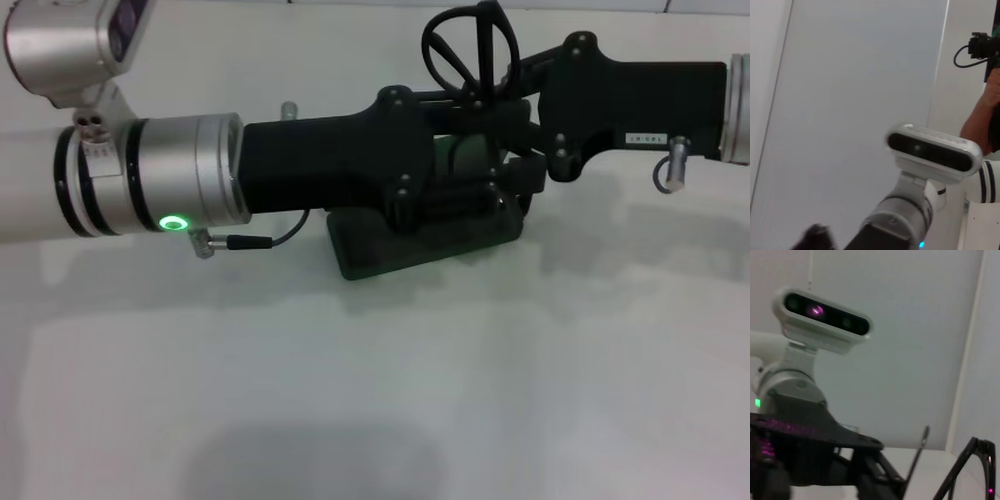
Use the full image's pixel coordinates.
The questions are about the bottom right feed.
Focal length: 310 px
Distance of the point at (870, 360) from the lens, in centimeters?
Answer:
About 67.6 cm.
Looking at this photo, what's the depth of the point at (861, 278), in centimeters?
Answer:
Maybe 63.8 cm.
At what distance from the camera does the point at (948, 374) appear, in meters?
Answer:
Roughly 0.708 m from the viewpoint.
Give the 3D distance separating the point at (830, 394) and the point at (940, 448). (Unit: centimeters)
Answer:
approx 28.2 cm
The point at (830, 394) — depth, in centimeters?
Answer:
67.6 cm from the camera.
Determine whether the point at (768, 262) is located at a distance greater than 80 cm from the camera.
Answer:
no
